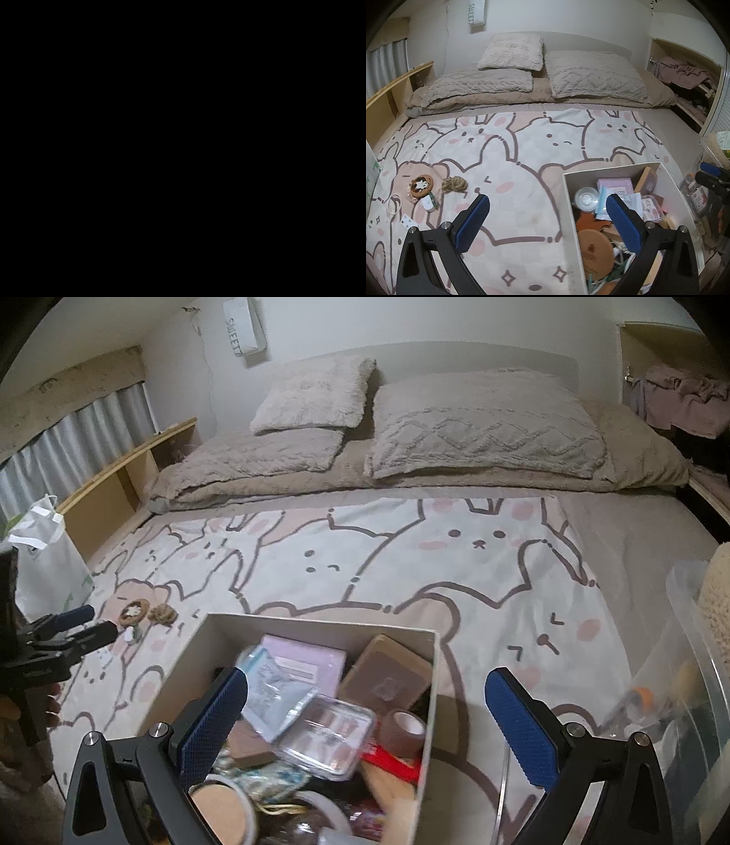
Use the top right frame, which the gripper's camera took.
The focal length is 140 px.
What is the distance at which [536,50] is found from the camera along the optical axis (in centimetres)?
66.8

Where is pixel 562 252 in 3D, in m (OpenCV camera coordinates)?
(0.030, 0.195, 0.230)

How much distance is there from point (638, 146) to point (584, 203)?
1.222 ft

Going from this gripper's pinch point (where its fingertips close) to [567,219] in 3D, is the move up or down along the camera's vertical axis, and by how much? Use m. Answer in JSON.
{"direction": "down", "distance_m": 0.068}

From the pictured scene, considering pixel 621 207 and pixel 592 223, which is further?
pixel 592 223

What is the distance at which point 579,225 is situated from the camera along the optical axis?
0.235 meters

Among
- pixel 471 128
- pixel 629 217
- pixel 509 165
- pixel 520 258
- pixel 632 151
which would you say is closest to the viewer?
pixel 629 217

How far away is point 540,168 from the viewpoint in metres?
0.384

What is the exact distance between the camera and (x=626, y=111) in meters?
0.640

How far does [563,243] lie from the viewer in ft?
0.800

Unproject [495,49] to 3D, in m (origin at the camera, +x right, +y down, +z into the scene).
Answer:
(-0.306, -0.634, 0.609)

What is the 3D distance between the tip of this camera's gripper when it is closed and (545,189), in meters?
0.213

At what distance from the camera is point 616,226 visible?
0.085m

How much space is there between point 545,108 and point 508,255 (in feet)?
1.963

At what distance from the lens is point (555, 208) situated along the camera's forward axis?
30.3 cm

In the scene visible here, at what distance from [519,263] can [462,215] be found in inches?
8.56

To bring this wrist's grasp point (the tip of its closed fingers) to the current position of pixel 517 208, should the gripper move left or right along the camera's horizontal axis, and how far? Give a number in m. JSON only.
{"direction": "left", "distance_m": 0.066}

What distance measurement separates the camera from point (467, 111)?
0.603m

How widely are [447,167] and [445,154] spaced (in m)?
0.070

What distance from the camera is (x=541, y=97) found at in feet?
2.199

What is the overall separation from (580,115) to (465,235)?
1.946 ft

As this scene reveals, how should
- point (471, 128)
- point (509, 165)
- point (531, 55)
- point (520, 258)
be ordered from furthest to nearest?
point (531, 55) → point (471, 128) → point (509, 165) → point (520, 258)

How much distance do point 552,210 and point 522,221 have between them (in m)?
0.071

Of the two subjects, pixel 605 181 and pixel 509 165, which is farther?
pixel 509 165

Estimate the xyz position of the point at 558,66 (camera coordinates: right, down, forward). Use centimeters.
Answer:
(7.3, -53.3, 70.4)

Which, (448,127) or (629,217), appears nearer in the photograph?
(629,217)

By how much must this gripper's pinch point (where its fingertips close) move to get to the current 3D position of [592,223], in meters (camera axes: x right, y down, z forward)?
(0.082, 0.089, 0.092)
